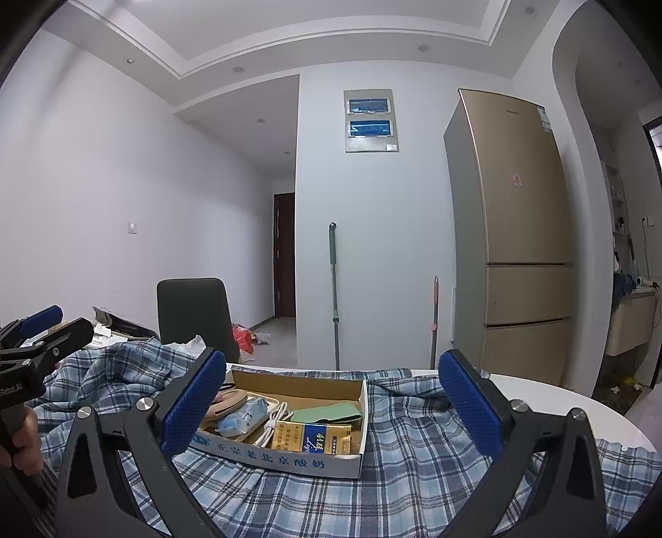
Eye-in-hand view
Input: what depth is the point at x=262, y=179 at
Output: Around 3808 millimeters.
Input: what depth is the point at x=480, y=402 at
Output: Around 70 millimeters.
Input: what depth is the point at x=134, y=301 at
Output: Around 1527 millimeters.
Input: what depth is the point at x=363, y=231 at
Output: Around 1441 millimeters.
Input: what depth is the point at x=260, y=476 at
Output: Around 205 millimeters.
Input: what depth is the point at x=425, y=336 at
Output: Around 1386 millimeters.
